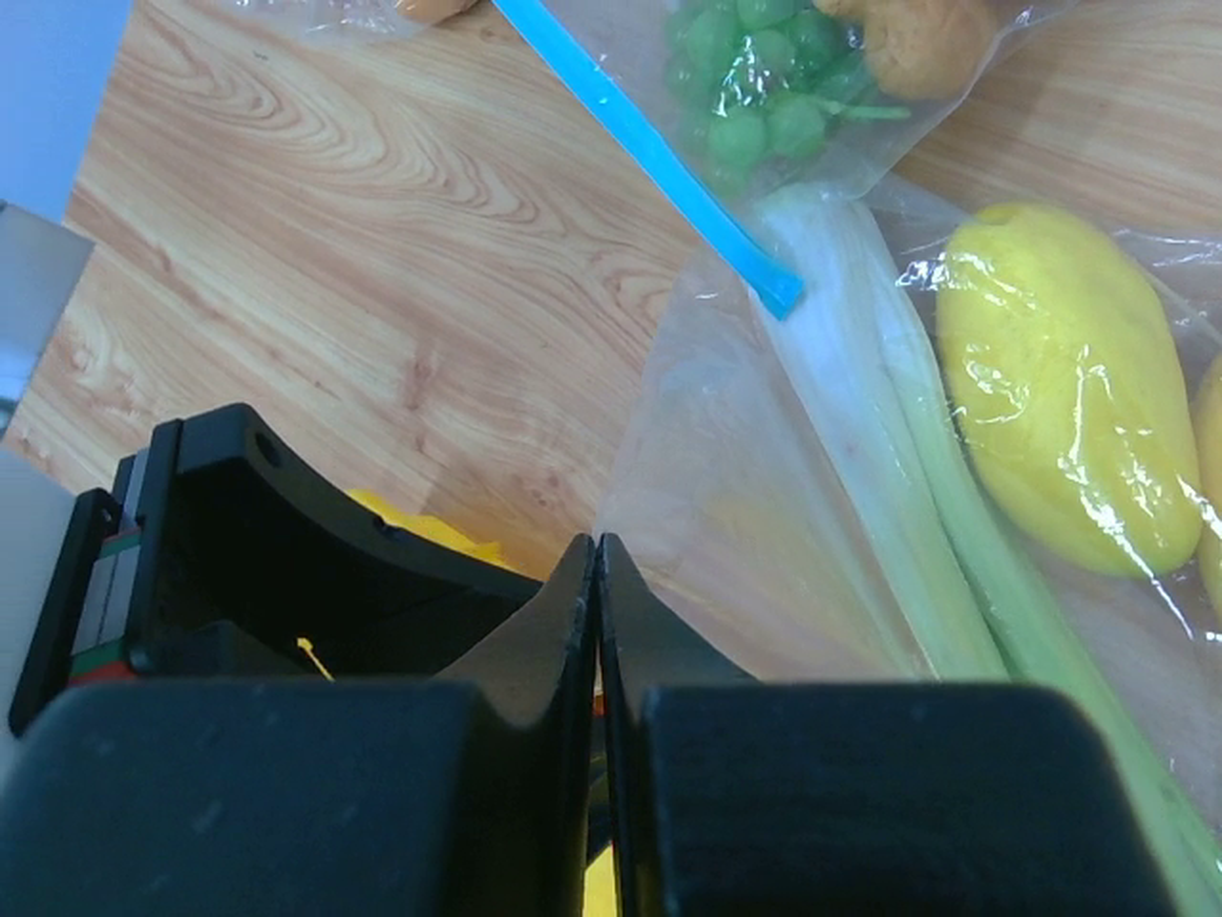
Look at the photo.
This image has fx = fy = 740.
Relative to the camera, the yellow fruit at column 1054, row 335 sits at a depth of 8.1 in.
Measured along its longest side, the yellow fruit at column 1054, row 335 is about 4.5 in.
